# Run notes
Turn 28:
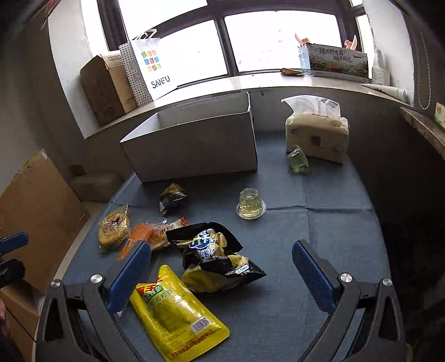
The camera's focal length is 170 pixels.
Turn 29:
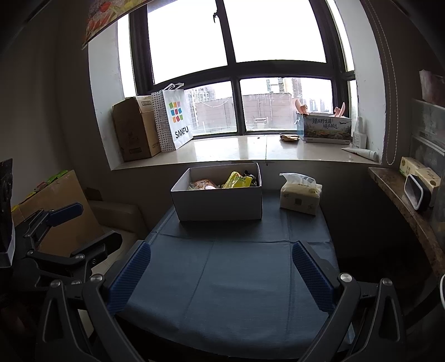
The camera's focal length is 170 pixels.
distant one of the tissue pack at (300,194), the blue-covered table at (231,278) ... the tissue pack
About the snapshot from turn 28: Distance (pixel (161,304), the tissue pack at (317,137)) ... 374 millimeters
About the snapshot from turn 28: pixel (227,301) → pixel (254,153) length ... 251 millimeters
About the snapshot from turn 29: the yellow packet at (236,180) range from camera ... 586 millimeters
